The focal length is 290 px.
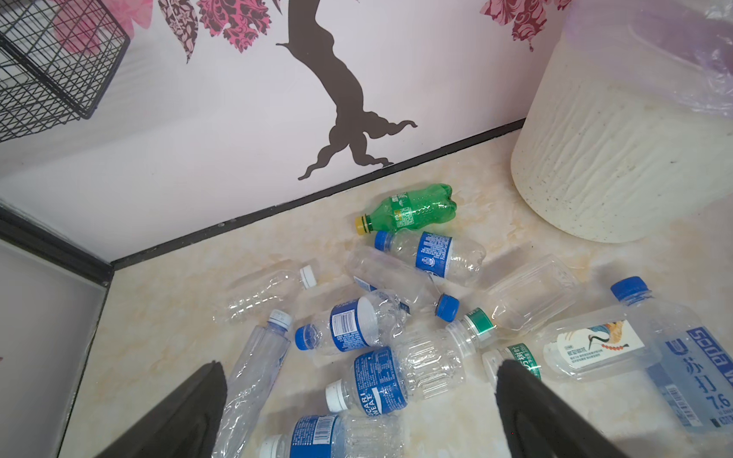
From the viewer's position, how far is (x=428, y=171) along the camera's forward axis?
556 millimetres

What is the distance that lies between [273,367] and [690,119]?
49.1 centimetres

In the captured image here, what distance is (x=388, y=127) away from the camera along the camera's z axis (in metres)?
0.55

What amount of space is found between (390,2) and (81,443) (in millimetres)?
736

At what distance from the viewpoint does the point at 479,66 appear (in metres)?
0.51

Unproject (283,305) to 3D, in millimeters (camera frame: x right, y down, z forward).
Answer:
(-134, 114, 469)

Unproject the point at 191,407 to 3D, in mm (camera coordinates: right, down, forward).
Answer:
(-48, 46, 80)

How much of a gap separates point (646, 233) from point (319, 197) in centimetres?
51.2

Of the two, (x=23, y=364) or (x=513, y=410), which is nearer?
(x=513, y=410)

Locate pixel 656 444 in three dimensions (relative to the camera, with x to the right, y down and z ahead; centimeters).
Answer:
(29.5, 20.5, 31.5)

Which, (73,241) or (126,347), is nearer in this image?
(126,347)

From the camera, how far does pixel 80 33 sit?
300 mm

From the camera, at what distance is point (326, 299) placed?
1.514 ft

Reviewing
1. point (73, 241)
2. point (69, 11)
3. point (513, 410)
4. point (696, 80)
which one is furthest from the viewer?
point (73, 241)

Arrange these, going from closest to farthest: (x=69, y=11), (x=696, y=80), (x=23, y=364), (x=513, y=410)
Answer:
1. (x=513, y=410)
2. (x=696, y=80)
3. (x=69, y=11)
4. (x=23, y=364)

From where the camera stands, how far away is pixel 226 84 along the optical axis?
1.367ft

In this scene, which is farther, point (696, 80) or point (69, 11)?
point (69, 11)

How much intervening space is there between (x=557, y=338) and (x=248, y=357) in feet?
1.22

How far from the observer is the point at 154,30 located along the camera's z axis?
34.6 centimetres

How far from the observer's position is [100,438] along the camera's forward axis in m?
0.41

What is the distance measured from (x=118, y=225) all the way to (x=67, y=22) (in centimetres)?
35.7

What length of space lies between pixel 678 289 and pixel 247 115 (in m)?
0.64

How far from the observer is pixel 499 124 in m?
0.61
